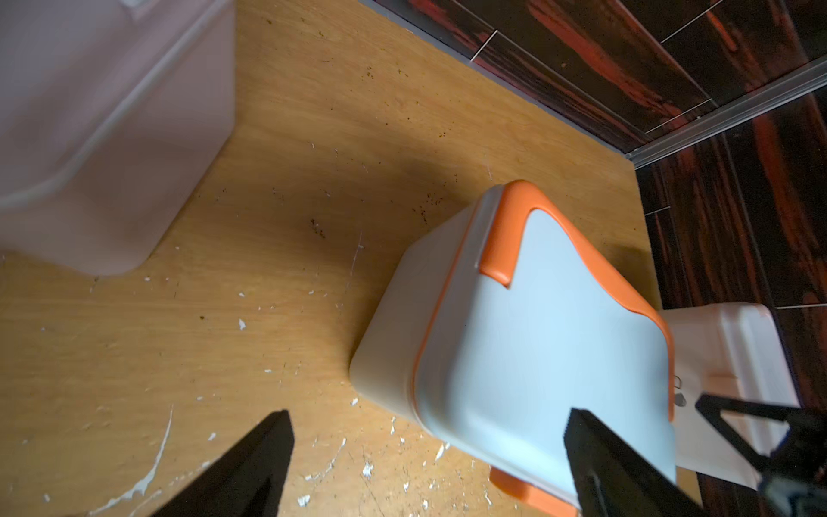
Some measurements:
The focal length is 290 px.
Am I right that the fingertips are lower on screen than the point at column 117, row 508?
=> no
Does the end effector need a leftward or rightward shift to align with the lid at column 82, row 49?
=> left
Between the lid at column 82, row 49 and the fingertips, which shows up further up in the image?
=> the lid at column 82, row 49
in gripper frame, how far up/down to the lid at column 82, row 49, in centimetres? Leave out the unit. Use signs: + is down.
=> -10.2
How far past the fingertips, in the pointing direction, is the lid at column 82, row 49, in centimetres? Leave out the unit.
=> 4.3
